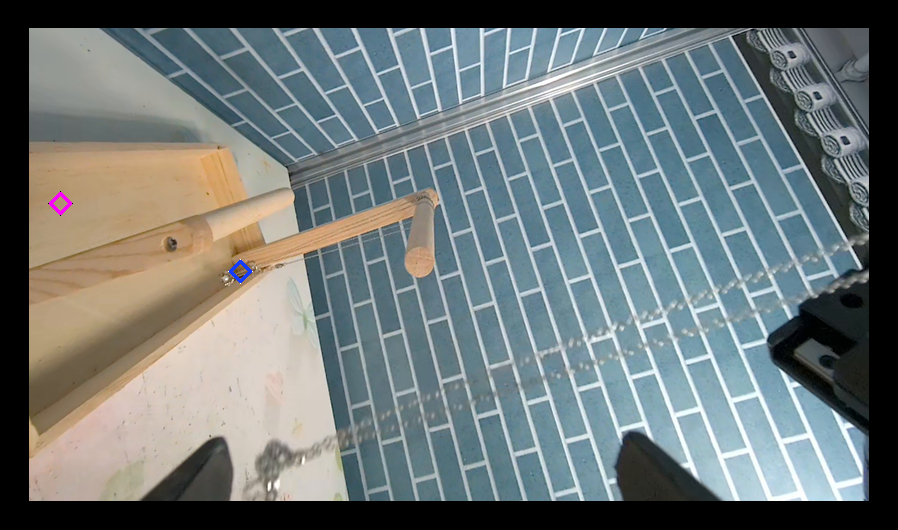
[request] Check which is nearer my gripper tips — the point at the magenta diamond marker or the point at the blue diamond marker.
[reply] It's the point at the magenta diamond marker.
